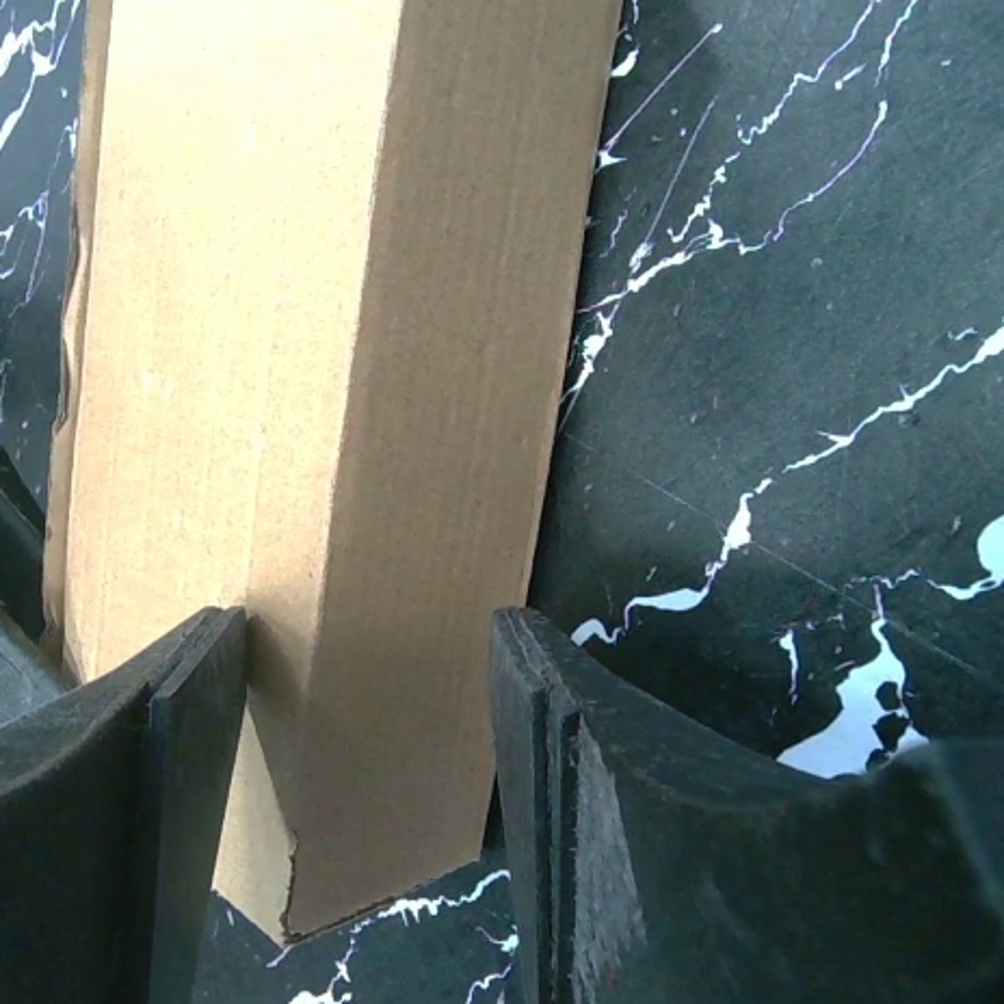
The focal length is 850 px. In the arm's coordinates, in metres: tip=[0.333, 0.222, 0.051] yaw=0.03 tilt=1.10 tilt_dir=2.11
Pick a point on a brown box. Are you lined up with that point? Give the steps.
Brown box: at (332, 236)
Spot straight below the gripper: (366, 623)
Gap right in the image ≈ 0.010 m, after correcting for the viewing angle (in raw pixels, the point is left of the landing spot)
Gap up in the image ≈ 0.061 m
Image right, in the arm's axes = (cos(yaw), sin(yaw)) = (cos(0.03), sin(0.03)) = (1.000, 0.030)
Image up, in the arm's axes = (-sin(yaw), cos(yaw)) = (-0.030, 1.000)
Move = gap right × image right + gap up × image up = 0.010 × (1.000, 0.030) + 0.061 × (-0.030, 1.000) = (0.008, 0.061) m
New position = tip + move = (0.333, 0.222) + (0.008, 0.061) = (0.341, 0.283) m
Distance to move = √(0.008² + 0.061²) = 0.062 m
Lined up (within 0.02 m)? 0.062 ≥ 0.02, so no
